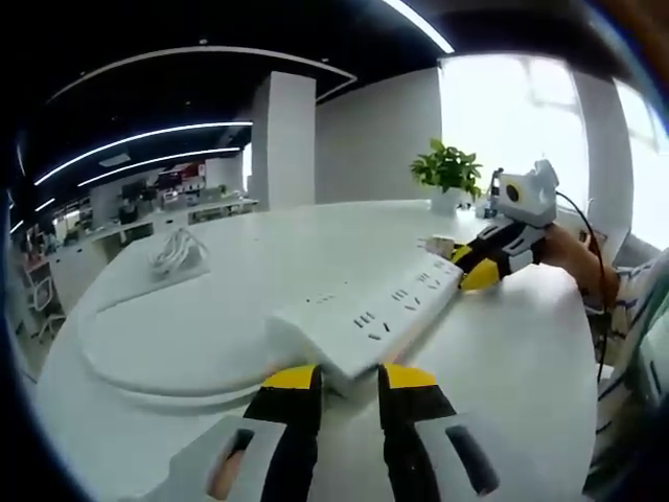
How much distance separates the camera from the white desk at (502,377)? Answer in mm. 102 millimetres
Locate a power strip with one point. (366,319)
